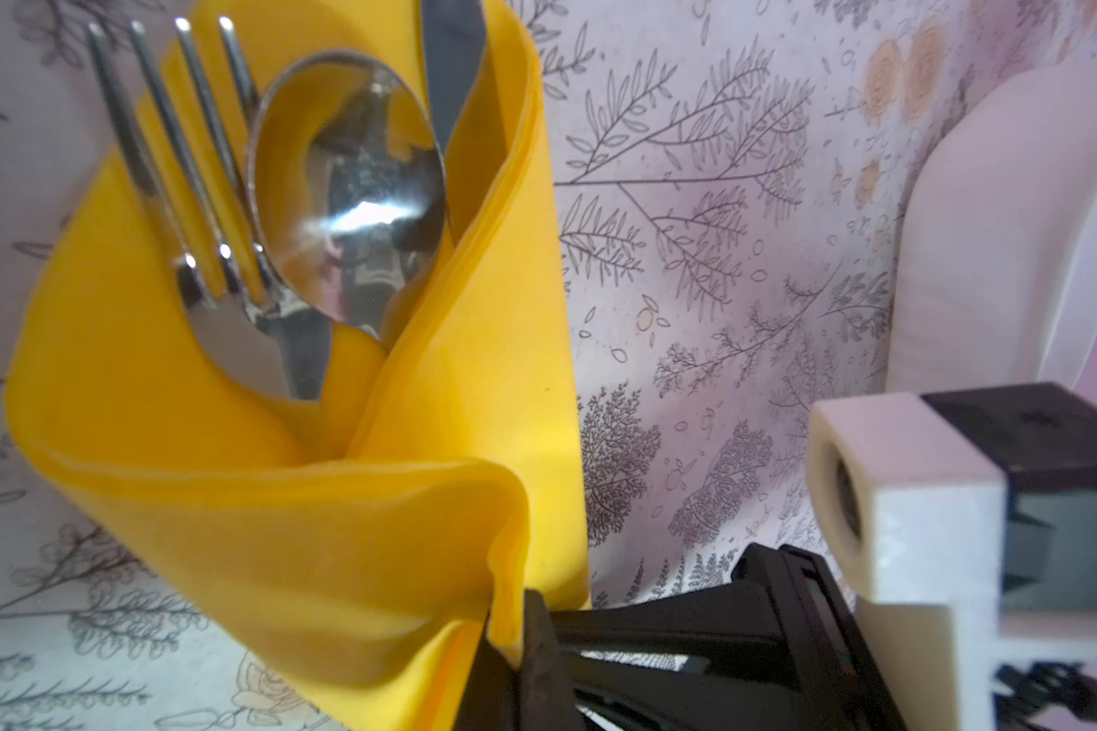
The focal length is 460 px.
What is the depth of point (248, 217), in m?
0.08
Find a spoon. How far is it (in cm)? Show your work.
Pixel: (344, 160)
Endpoints: (294, 290), (398, 77)
Size in pixels = √((398 − 294)² + (290 − 77)²) = 237 px
True size ≈ 4.2 cm
Depth = focal length × true size / size in pixels = 460 × 4.2 / 237 = 8.2 cm
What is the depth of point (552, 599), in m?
0.14
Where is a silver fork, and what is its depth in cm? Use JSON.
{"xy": [267, 339], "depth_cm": 8.4}
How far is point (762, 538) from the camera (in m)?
0.26
